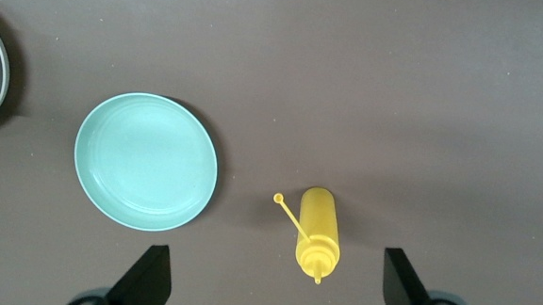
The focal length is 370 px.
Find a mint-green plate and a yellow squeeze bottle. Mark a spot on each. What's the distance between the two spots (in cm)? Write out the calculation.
Mint-green plate: at (145, 154), depth ≈ 51.4 cm
Yellow squeeze bottle: at (317, 250), depth ≈ 38.1 cm
Offset in the image plane ≈ 25.4 cm
Depth offset = 51.4 - 38.1 = 13.3 cm
Distance = √(offset in the image plane² + depth offset²) = √(25.4² + 13.3²) = 28.7 cm
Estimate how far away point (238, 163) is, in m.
0.516
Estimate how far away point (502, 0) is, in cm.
45.5
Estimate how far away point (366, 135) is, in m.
0.500
